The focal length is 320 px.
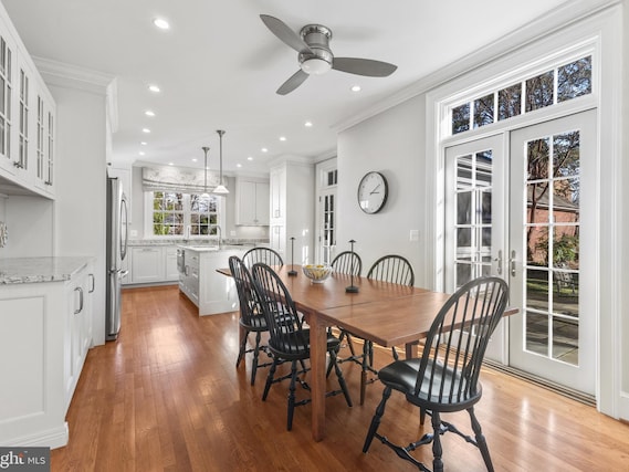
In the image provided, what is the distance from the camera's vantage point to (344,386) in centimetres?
212

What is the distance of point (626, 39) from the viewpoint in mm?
1931

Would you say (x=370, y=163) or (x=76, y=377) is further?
(x=370, y=163)

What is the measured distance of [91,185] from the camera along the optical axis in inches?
132

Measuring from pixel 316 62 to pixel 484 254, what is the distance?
7.16 ft

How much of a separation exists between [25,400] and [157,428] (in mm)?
680

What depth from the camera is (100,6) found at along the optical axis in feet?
7.52

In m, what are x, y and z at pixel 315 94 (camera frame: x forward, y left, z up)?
(3.66, -0.02, 1.62)

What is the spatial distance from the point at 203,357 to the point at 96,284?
1.40 metres

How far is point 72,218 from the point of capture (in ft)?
10.8

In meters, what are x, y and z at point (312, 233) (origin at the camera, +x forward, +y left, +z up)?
(6.77, 0.03, 0.05)

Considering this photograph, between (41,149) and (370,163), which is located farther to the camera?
(370,163)

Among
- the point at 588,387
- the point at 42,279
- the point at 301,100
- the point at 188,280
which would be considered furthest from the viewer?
the point at 188,280

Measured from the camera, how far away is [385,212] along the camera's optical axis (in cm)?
390

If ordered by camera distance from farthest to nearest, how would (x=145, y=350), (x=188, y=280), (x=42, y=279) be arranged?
(x=188, y=280) → (x=145, y=350) → (x=42, y=279)

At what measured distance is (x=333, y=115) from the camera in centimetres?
433

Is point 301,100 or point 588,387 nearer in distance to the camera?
point 588,387

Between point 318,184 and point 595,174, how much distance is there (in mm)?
4912

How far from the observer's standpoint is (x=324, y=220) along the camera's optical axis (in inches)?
255

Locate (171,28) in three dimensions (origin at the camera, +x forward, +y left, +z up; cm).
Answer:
(249, 108, 159)

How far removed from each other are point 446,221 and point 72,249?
377cm

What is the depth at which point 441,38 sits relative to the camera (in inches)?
100

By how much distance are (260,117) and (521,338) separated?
3.95m
